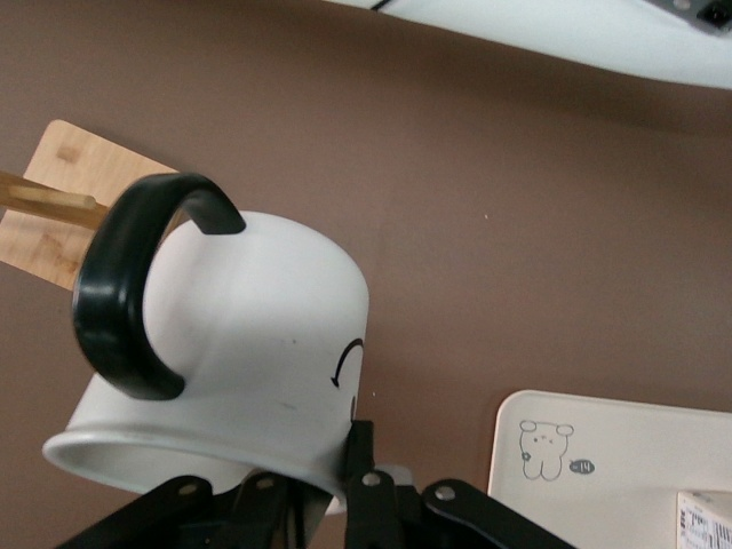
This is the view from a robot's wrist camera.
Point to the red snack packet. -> red snack packet not visible
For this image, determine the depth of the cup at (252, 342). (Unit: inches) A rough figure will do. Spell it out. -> five inches
